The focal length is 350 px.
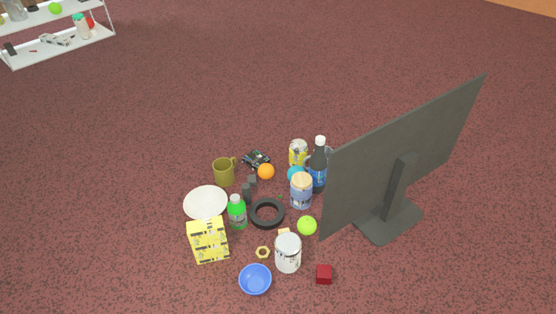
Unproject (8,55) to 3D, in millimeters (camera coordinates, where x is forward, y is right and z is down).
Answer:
(1940, -1484, -559)

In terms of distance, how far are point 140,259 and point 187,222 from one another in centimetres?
23.6

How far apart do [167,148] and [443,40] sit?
164.5 cm

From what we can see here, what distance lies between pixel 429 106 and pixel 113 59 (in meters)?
1.685

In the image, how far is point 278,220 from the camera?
1110 millimetres

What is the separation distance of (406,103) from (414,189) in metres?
0.516

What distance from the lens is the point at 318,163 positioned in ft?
3.659

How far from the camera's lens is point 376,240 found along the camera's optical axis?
3.513 ft

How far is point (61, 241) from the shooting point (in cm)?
109.4

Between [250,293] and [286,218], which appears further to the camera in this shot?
[286,218]

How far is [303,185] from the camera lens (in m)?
1.088

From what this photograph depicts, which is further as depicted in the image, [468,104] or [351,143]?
[468,104]

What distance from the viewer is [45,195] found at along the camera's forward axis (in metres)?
1.230

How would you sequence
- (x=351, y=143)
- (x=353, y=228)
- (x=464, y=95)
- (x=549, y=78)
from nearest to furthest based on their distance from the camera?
1. (x=351, y=143)
2. (x=464, y=95)
3. (x=353, y=228)
4. (x=549, y=78)

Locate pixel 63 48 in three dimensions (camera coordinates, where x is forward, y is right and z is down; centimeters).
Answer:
(199.7, -121.9, -62.0)

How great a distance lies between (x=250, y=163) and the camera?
129.0 centimetres

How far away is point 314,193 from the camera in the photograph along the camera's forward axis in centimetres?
121.7
